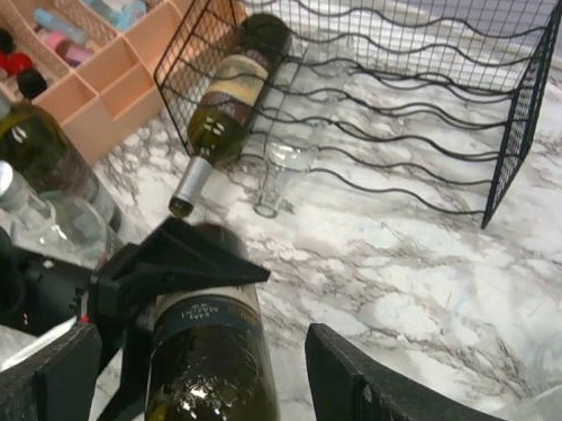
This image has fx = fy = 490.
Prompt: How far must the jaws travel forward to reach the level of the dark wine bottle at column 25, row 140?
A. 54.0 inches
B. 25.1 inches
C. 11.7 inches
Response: C

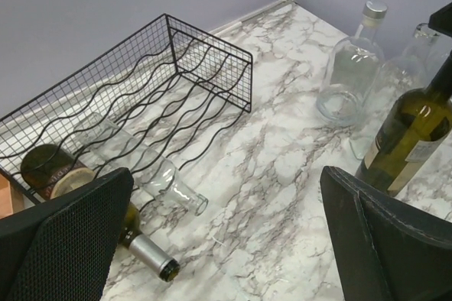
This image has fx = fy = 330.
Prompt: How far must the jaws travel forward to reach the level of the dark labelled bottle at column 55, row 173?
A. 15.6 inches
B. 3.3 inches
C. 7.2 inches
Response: C

